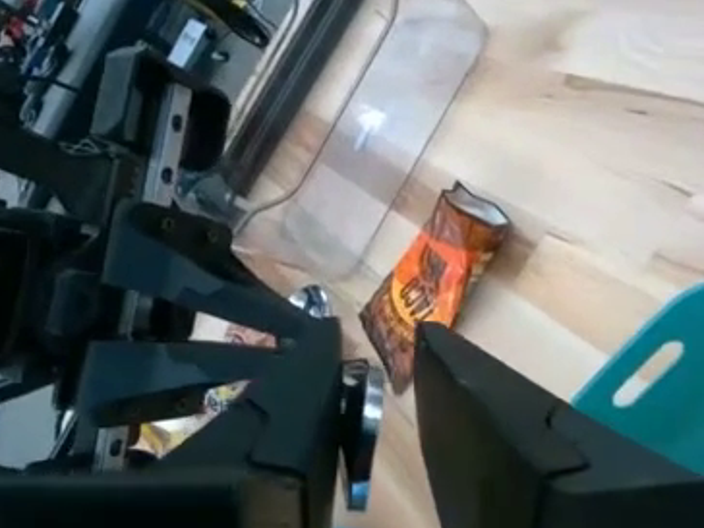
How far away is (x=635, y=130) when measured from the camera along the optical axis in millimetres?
345

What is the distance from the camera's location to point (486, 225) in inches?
14.40

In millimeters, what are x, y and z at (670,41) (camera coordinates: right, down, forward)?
(175, -123, 349)

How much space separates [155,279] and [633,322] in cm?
22.4

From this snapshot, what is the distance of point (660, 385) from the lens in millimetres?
252

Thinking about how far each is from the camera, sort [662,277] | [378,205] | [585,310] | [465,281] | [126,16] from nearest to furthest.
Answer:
[662,277] < [585,310] < [465,281] < [378,205] < [126,16]

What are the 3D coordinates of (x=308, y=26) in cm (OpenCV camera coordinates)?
(-4.8, -26.2, 68.0)

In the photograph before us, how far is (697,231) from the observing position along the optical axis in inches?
11.81

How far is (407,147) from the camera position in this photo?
490 millimetres

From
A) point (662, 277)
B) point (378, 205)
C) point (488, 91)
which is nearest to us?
point (662, 277)

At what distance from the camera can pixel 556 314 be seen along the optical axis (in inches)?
13.40

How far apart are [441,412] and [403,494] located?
30.3cm

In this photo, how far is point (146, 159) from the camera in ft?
0.746

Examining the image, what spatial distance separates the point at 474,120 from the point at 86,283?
1.030 ft

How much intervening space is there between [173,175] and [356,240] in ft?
0.902

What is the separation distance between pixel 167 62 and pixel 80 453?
144mm

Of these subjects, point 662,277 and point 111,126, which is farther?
point 662,277

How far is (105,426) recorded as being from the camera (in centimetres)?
20.6

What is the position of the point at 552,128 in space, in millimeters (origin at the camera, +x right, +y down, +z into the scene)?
(122, -83, 390)

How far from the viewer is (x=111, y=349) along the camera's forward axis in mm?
205

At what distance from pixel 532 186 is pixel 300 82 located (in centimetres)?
35.7

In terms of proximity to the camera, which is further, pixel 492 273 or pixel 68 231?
pixel 492 273

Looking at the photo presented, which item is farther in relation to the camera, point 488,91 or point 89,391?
point 488,91
